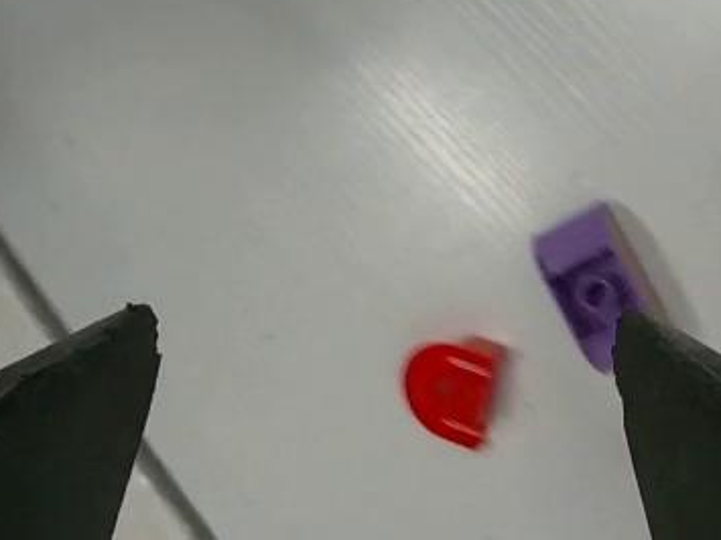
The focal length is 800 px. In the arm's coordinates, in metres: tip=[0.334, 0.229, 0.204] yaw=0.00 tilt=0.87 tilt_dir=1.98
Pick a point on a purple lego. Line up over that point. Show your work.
Purple lego: pixel (585, 260)
Spot straight below the gripper: (593, 236)
Offset right in the picture ≈ -0.003 m
Offset up in the picture ≈ -0.009 m
Picture right, in the arm's axes = (cos(yaw), sin(yaw)) = (cos(0.00), sin(0.00)) = (1.000, 0.000)
Picture up, in the arm's axes = (-sin(yaw), cos(yaw)) = (0.000, 1.000)
Move = offset right × picture right + offset up × picture up = -0.003 × (1.000, 0.000) + (-0.009) × (0.000, 1.000) = (-0.003, -0.009) m
New position = tip + move = (0.334, 0.229) + (-0.003, -0.009) = (0.331, 0.220) m
Length of the move = √((-0.003)² + (-0.009)²) = 0.009 m
Lined up to begin with (within 0.02 m)? 0.009 < 0.02, so yes
